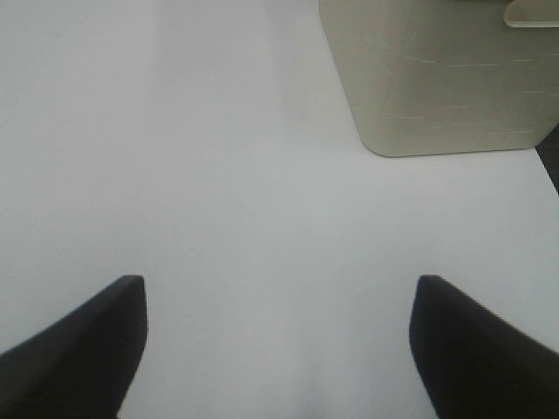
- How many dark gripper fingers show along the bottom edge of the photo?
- Two
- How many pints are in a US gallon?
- Eight pints
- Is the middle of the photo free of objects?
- Yes, it's empty
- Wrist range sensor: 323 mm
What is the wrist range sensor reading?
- The wrist range sensor reads 323 mm.
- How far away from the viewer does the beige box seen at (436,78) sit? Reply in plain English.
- That's 36.6 cm.
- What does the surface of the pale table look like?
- Smooth and plain
